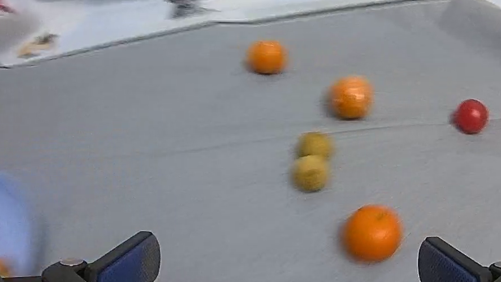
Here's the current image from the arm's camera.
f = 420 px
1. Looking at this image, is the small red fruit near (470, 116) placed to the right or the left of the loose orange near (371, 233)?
right
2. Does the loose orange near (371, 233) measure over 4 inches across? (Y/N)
N.
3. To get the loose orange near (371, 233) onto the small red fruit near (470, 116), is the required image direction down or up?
up
